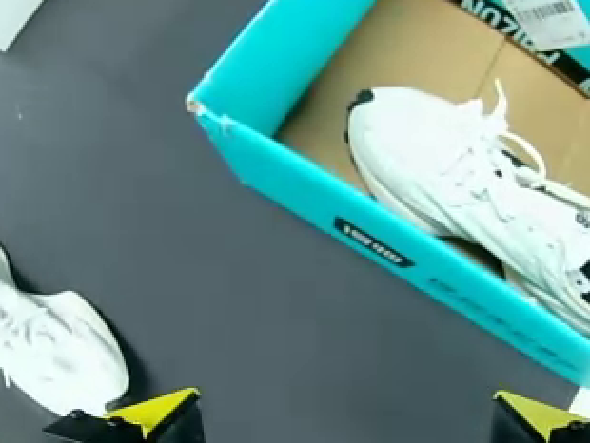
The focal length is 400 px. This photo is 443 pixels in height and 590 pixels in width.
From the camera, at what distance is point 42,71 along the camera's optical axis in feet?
1.291

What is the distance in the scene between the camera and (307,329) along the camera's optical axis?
1.083ft

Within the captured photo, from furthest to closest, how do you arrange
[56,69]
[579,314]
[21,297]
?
[56,69] → [21,297] → [579,314]

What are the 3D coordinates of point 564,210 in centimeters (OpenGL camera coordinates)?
(17.9, 1.1, -22.8)

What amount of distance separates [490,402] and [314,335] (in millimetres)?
174

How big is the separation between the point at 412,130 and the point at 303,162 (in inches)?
4.94

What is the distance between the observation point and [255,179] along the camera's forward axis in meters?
0.299

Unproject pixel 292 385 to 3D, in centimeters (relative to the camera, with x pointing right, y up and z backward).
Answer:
(-0.5, -13.8, -32.3)

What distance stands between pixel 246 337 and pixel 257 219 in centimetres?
10.1

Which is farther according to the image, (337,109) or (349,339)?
(337,109)

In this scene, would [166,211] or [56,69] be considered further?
[56,69]

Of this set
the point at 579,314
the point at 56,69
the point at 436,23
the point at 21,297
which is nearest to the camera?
the point at 579,314

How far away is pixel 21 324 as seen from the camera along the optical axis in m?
0.297

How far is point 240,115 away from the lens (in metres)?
0.263

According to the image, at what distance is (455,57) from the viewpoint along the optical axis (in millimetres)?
356

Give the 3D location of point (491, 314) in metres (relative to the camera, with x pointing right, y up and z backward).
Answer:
(0.133, -0.062, -0.244)

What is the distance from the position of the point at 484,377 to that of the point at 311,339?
6.35 inches

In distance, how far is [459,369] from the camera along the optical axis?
1.037 feet

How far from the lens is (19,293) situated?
1.030 feet

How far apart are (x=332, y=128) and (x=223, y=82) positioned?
15.5 centimetres

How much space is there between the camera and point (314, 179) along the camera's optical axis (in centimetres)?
20.0

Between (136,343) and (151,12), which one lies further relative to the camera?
(151,12)

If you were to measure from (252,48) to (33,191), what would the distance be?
0.302m
